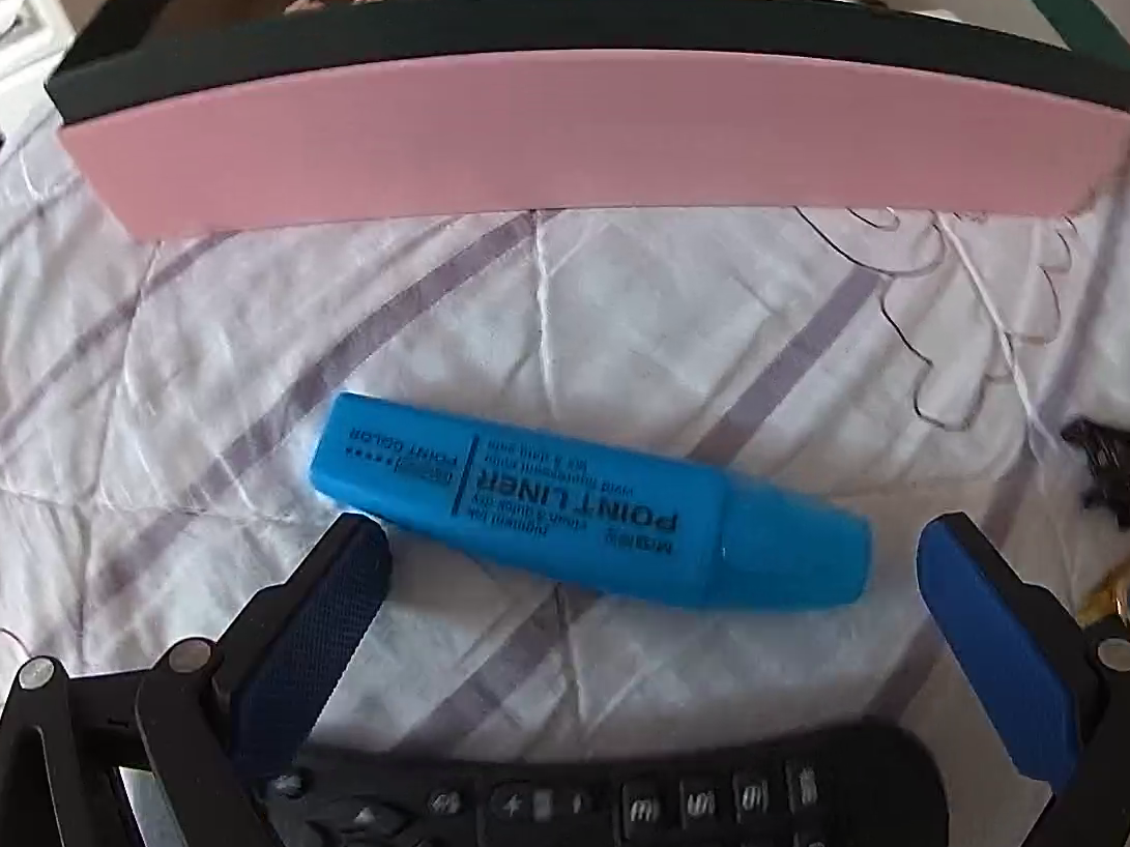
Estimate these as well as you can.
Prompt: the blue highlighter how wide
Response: Approximately 2.4 cm.

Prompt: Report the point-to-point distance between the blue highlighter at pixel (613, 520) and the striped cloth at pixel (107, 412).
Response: Approximately 12.3 cm.

